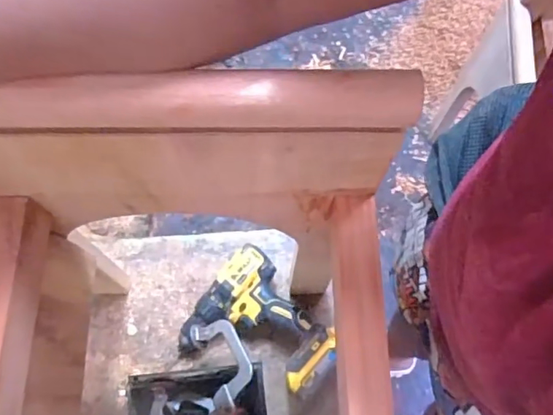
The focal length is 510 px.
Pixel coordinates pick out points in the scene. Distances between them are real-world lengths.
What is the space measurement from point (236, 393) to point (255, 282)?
0.569 feet

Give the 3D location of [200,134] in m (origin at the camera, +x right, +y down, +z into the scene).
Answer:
(-0.049, -0.047, 0.327)

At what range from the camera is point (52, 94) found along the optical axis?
297 mm

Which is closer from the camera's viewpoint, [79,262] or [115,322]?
[79,262]

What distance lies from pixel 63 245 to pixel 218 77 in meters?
0.321

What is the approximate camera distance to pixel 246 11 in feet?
0.922

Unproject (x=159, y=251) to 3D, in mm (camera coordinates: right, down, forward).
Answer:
(-195, 74, 844)

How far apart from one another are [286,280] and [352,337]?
448 millimetres

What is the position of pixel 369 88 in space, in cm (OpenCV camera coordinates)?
(5.5, -7.0, 29.8)

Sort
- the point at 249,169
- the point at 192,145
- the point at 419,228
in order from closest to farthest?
the point at 192,145 → the point at 249,169 → the point at 419,228

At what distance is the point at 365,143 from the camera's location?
0.346 m

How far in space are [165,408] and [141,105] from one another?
539mm

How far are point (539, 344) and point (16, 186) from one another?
1.262 feet

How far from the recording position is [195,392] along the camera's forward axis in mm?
729

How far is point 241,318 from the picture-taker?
2.588ft

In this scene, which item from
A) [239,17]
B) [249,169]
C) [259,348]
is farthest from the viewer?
[259,348]

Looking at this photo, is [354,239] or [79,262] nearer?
[354,239]

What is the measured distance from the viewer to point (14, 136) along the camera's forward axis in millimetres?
326

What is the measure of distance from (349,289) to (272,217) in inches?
4.49

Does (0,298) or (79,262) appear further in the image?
(79,262)

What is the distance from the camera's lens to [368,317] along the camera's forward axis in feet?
1.275

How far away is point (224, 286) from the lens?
0.773 m

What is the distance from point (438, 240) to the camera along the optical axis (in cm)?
39.5
